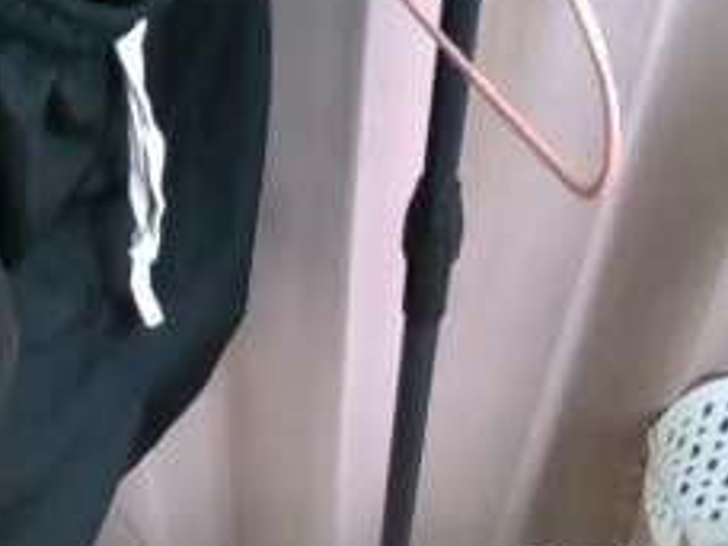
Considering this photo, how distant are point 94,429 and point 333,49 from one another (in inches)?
12.75

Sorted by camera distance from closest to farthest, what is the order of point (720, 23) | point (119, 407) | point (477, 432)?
1. point (119, 407)
2. point (720, 23)
3. point (477, 432)

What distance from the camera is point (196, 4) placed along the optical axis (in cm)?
55.8

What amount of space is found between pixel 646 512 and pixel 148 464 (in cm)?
54.6

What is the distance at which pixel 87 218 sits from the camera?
1.660 feet

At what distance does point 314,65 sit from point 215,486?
1.640 ft

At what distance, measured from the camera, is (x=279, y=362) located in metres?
0.95

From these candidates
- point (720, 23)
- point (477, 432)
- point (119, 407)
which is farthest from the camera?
point (477, 432)

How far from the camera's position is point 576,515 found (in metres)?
1.33

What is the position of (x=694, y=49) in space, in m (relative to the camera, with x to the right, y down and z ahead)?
(0.266, -0.181, 0.866)

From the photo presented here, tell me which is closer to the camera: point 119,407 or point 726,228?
point 119,407

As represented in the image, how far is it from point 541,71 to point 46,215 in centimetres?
49.8

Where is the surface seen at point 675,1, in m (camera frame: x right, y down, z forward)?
(0.234, -0.205, 0.810)

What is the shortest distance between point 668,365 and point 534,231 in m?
0.29

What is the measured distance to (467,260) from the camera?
98.9 cm

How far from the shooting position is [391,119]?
0.81 meters

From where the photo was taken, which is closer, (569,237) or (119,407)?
(119,407)

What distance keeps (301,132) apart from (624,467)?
0.68m

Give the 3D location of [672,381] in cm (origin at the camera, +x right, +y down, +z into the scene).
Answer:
(33.8, 11.9, 116.4)

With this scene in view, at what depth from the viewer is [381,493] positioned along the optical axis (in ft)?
3.73

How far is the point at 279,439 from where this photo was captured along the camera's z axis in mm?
1026

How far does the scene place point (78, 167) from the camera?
477mm
